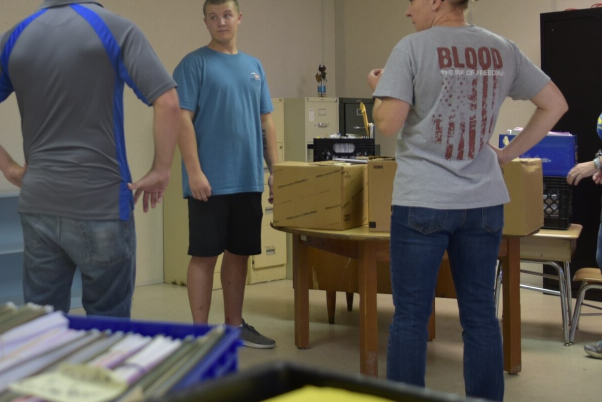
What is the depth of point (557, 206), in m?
4.15
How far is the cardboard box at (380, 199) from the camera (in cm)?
354.7
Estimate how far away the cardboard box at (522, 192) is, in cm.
347.3
